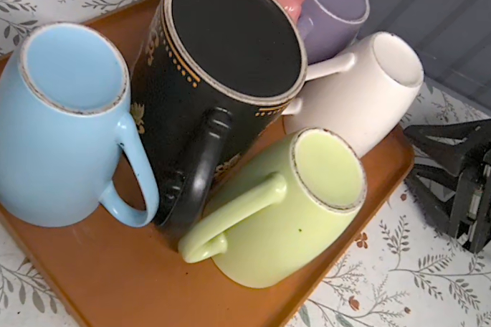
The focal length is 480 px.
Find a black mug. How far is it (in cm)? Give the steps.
Location: (221, 57)
Endpoints: (140, 51), (253, 142)
Size in pixels = sqrt((253 - 140)^2 + (142 - 51)^2) = 145 px
Real size: about 8.9 cm
Depth = focal length * real size / size in pixels = 480 * 8.9 / 145 = 29.5 cm
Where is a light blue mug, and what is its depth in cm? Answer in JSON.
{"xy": [64, 126], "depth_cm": 24.5}
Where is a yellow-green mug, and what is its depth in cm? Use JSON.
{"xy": [288, 204], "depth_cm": 29.1}
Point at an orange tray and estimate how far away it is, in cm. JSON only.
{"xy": [178, 326], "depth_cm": 33.1}
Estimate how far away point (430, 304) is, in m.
0.44
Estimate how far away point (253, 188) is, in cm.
29.5
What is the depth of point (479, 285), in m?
0.48
